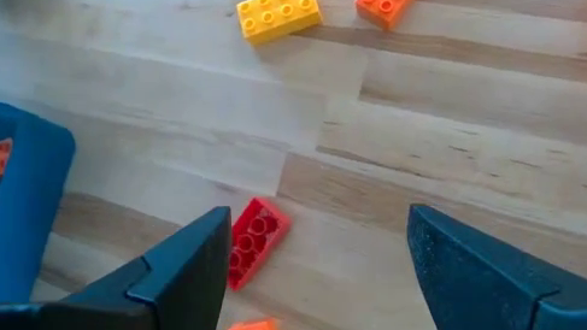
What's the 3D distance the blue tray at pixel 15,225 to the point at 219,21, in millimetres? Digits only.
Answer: 245
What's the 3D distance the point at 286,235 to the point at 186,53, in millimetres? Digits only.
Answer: 187
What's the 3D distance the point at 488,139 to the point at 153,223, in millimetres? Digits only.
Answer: 276
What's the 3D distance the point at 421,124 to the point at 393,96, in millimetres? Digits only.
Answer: 30
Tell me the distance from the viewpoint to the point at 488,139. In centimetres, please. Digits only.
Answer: 28.4
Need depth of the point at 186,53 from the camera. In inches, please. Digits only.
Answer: 13.8
